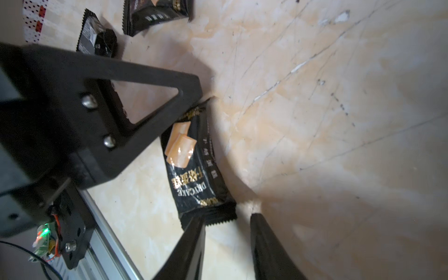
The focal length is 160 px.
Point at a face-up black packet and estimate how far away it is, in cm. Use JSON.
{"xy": [201, 194], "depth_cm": 10.6}
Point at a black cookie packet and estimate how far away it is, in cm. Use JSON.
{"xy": [143, 15], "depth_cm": 14.7}
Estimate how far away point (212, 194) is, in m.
0.103
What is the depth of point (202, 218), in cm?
9.1
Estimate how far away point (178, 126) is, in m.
0.117
